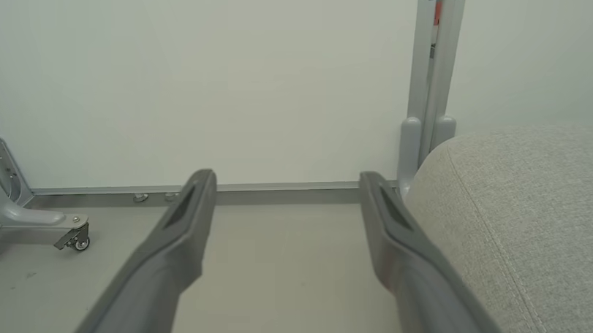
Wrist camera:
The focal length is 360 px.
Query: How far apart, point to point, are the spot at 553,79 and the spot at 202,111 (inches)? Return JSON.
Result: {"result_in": 26.2}
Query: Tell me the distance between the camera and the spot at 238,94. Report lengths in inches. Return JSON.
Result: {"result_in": 27.7}
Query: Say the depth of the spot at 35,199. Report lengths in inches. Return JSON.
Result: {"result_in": 34.6}
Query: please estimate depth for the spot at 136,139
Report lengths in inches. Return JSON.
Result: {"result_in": 30.2}
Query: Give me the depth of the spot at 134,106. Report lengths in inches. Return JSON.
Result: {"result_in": 28.4}
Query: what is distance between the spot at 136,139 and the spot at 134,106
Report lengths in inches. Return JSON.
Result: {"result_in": 3.2}
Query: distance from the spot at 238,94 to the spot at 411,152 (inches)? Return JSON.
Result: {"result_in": 14.6}
